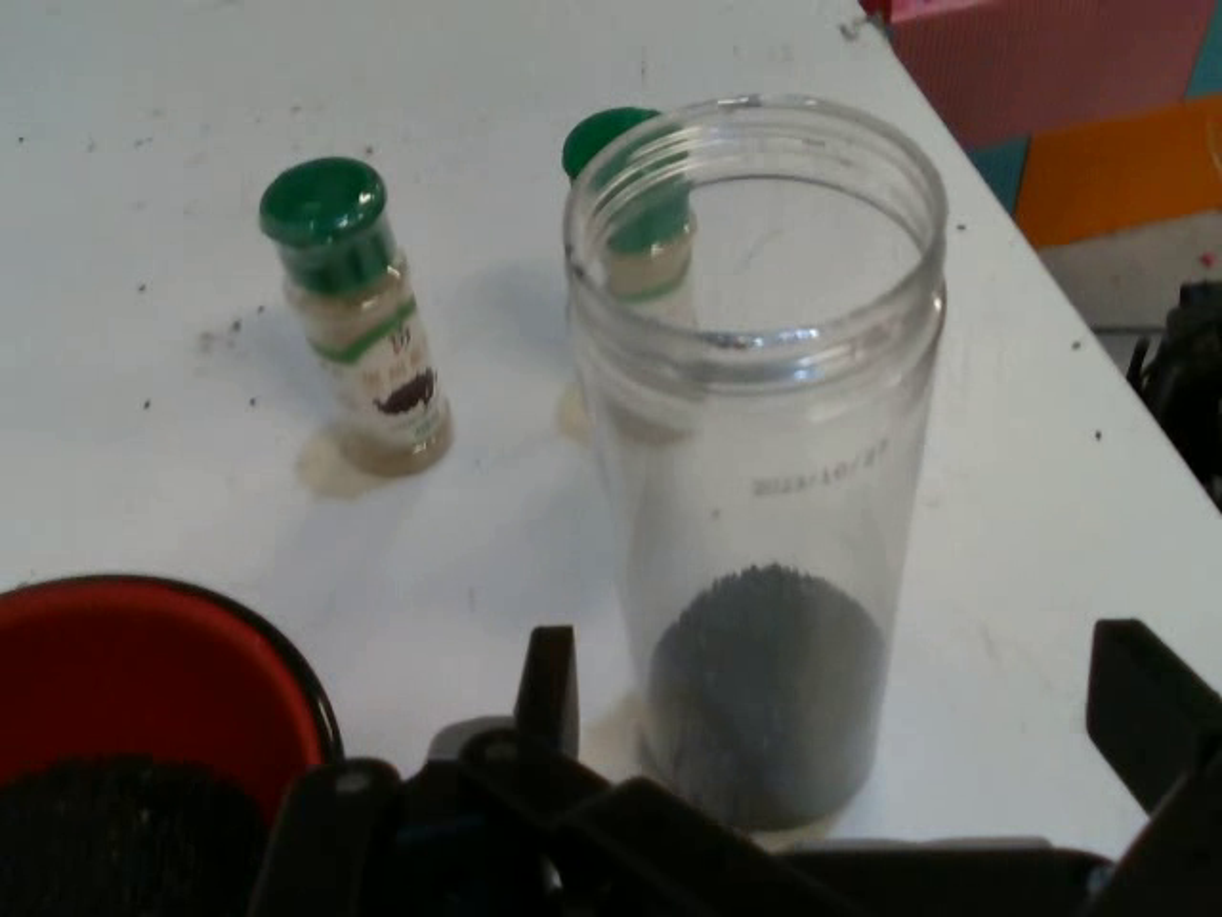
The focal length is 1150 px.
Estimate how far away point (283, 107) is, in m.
0.541
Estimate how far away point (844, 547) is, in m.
0.208
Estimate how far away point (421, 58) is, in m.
0.557
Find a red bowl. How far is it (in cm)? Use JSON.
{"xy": [163, 669], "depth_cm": 30.7}
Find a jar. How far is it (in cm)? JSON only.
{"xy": [760, 419], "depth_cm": 17.7}
